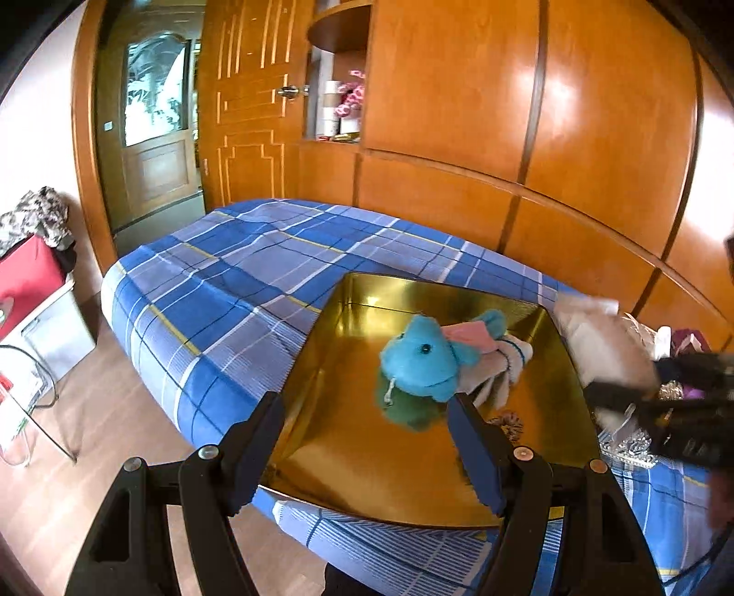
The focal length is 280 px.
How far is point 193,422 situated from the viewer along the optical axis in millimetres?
252

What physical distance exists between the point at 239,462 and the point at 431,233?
1.972ft

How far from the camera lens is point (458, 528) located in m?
0.130

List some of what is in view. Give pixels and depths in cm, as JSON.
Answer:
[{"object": "blue plush toy", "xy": [420, 360], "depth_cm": 23.7}]

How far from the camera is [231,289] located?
1.266 ft

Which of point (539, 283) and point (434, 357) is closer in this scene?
point (434, 357)

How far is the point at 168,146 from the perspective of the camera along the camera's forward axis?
7.123 feet

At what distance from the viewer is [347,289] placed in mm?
363

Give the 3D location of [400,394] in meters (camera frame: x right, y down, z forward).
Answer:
(0.036, 0.074, 0.274)

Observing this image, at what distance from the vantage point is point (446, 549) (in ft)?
0.518

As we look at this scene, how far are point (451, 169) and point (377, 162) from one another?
18.3cm

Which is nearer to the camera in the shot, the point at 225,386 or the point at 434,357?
the point at 434,357

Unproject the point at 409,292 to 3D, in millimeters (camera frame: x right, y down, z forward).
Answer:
(58, -35, 358)

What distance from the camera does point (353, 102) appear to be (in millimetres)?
658

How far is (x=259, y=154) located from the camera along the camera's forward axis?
3.931 feet

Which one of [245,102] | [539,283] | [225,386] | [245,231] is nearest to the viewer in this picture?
[225,386]

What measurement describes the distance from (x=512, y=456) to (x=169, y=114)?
155.40 inches

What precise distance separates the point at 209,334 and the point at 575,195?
68.2 centimetres
